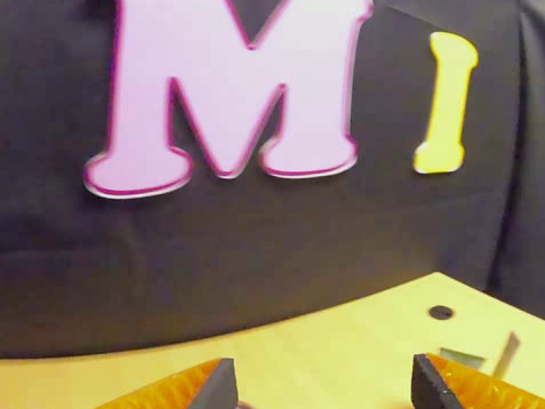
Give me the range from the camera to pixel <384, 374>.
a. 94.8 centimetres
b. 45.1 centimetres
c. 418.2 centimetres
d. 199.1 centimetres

b. 45.1 centimetres

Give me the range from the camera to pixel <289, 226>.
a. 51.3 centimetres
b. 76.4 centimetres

a. 51.3 centimetres

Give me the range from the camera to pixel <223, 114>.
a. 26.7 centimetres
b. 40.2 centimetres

b. 40.2 centimetres

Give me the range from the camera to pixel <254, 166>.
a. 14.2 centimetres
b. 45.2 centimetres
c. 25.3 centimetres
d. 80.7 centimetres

b. 45.2 centimetres

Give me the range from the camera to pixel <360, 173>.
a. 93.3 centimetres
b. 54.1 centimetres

b. 54.1 centimetres

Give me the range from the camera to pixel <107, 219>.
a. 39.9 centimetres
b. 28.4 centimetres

a. 39.9 centimetres

